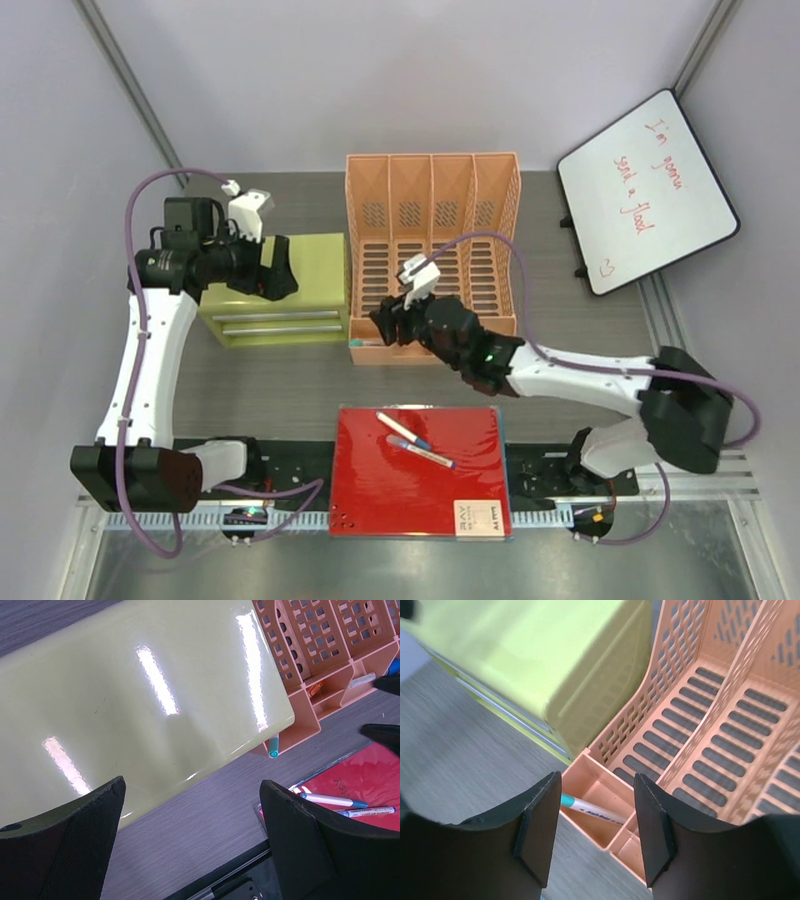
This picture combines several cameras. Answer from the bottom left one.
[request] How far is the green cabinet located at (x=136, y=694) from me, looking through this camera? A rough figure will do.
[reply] 18 cm.
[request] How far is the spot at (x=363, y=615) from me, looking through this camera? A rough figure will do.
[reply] 36 cm.
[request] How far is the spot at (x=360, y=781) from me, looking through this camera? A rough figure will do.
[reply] 44 cm.
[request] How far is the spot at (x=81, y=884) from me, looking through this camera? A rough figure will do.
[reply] 9 cm.
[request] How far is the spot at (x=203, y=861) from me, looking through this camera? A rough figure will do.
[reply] 40 cm.
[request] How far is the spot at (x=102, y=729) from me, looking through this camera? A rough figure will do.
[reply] 18 cm.
